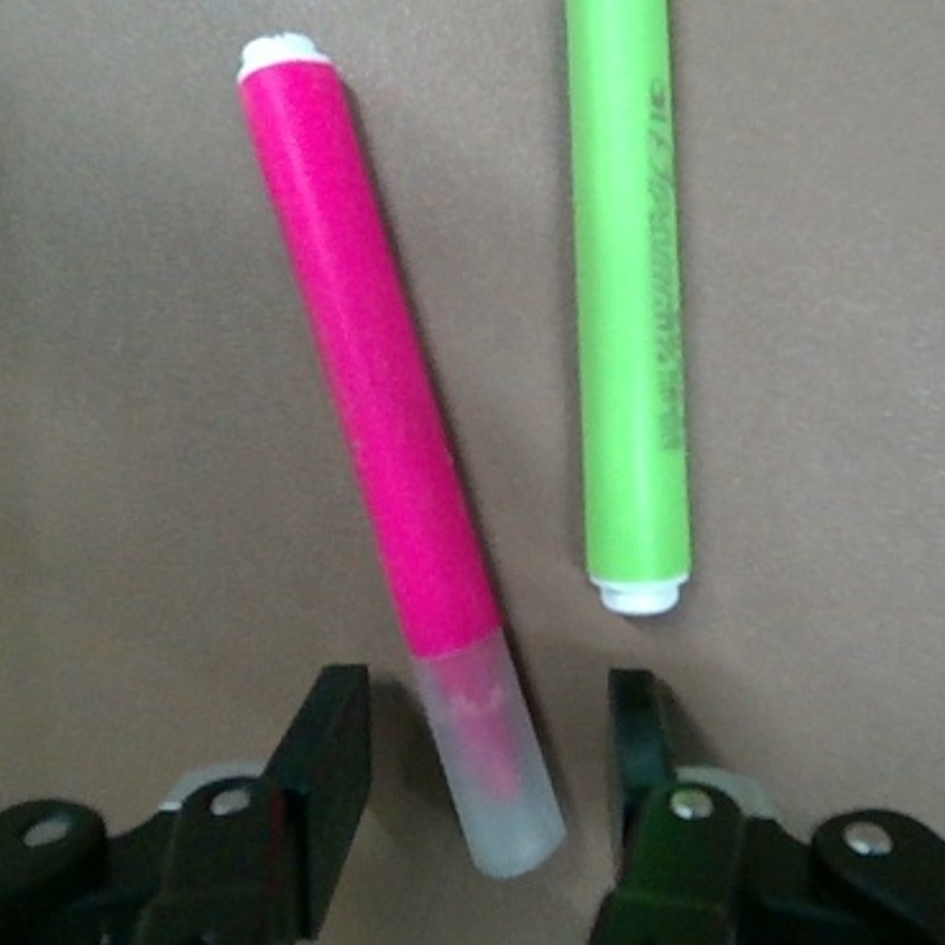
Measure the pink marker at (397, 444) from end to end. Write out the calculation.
True span ≈ 13.2 cm
Edge pixels: (274, 37), (526, 868)
Span in the image = √((526 − 274)² + (868 − 37)²) = 868 px
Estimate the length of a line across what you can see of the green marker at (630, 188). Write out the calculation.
True span ≈ 1.4 cm
Edge pixels: (577, 191), (673, 187)
Span in the image = √((673 − 577)² + (191 − 187)²) = 96 px
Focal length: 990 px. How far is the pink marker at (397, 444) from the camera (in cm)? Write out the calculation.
Distance = focal length × true span / span in the image = 990 × 13.2 / 868 = 15.1 cm
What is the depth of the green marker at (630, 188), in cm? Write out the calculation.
Distance = focal length × true span / span in the image = 990 × 1.4 / 96 = 14.4 cm
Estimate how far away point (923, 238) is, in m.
0.148
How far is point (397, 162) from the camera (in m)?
0.156
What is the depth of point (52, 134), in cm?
16.1
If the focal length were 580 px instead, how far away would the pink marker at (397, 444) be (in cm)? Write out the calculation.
Distance = focal length × true span / span in the image = 580 × 13.2 / 868 = 8.8 cm
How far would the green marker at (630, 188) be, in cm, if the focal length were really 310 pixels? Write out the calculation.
Distance = focal length × true span / span in the image = 310 × 1.4 / 96 = 4.5 cm
